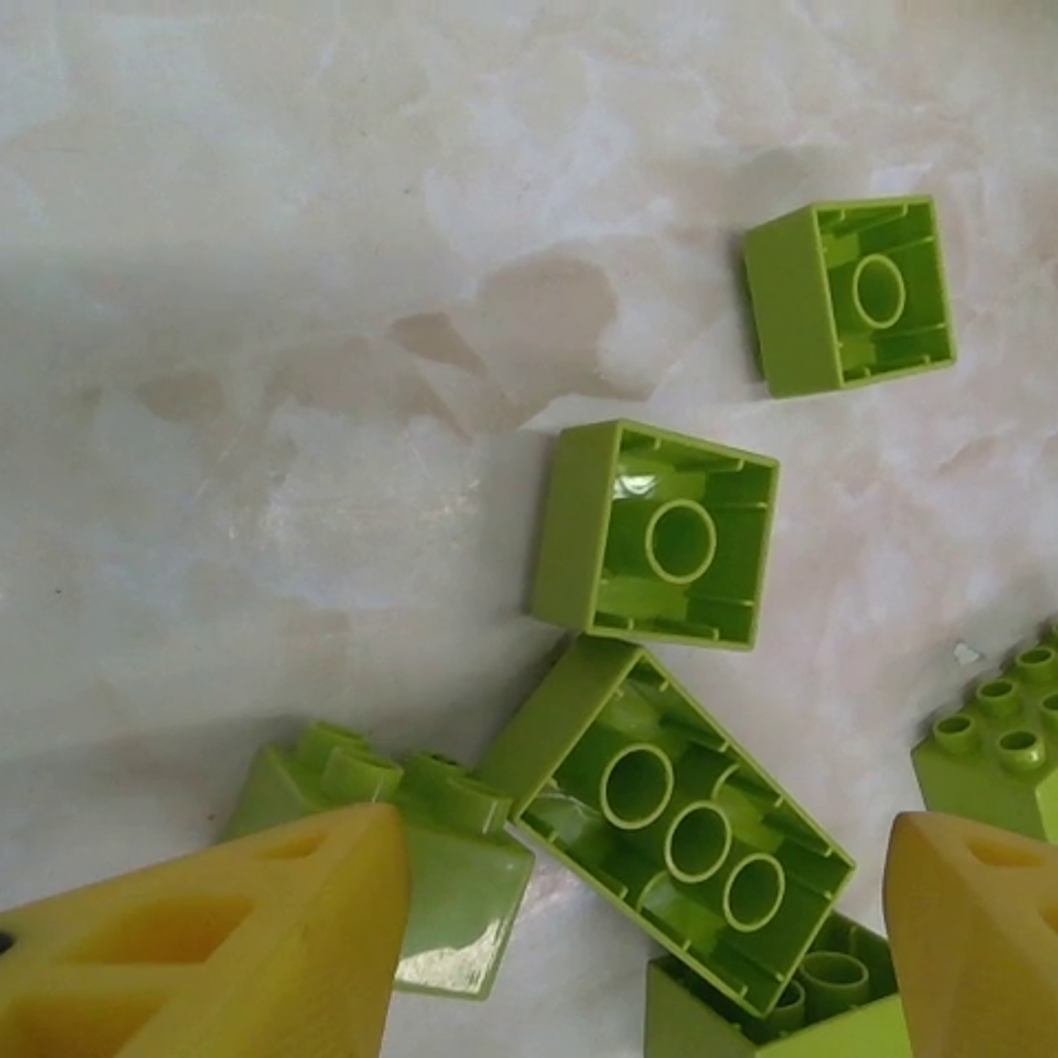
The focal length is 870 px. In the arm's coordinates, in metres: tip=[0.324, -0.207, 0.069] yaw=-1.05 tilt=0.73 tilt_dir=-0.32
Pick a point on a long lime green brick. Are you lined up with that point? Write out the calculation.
Long lime green brick: at (666, 816)
Where the gripper would land if lowered straight down: (509, 778)
Error right in the picture: about 0.027 m
Error up in the picture: about -0.010 m
Picture right, in the arm's axes = (cos(yaw), sin(yaw)) = (cos(-1.05), sin(-1.05)) = (0.498, -0.867)
Picture up, in the arm's axes = (-sin(yaw), cos(yaw)) = (0.867, 0.498)
Move = error right * picture right + error up * picture up = 0.027 * (0.498, -0.867) + (-0.010) * (0.867, 0.498) = (0.005, -0.028) m
Goal = tip + move = (0.324, -0.207) + (0.005, -0.028) = (0.329, -0.235) m
Distance to move = sqrt(0.005^2 + (-0.028)^2) = 0.028 m
Lined up (within 0.02 m)? 0.028 >= 0.02, so no
